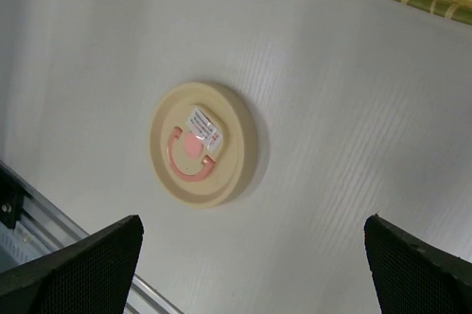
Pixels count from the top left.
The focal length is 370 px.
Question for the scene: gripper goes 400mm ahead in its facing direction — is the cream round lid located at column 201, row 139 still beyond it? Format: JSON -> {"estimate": false}
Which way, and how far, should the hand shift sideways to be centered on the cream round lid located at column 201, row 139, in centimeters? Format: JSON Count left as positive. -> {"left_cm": 4.7}
